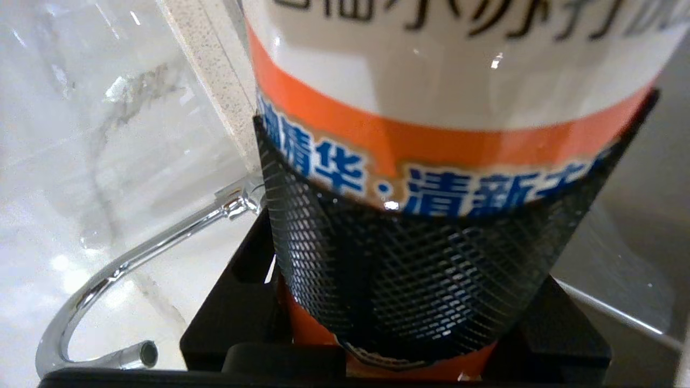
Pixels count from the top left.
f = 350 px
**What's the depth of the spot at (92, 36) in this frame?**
roughly 403 mm

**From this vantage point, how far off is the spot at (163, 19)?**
roughly 433 mm

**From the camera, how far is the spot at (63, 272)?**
roughly 479 mm

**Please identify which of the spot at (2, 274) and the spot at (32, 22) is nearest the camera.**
the spot at (32, 22)

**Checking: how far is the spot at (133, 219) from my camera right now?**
roughly 487 mm

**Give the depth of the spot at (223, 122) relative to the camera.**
roughly 506 mm

